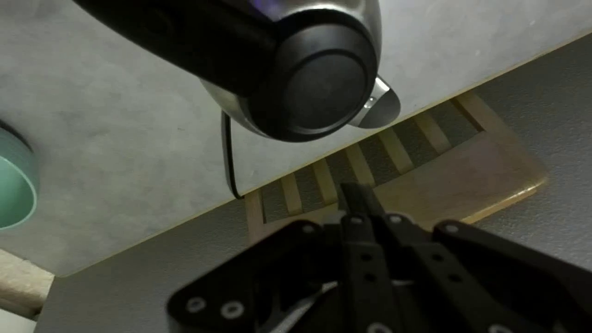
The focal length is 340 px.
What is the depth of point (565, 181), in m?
0.480
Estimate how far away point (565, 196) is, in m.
0.471
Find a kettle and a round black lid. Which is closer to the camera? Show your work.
Kettle: at (280, 54), depth ≈ 17.4 cm
Round black lid: at (311, 96), depth ≈ 19.6 cm
Depths: 17.4 < 19.6
Answer: kettle
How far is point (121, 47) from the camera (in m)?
0.371
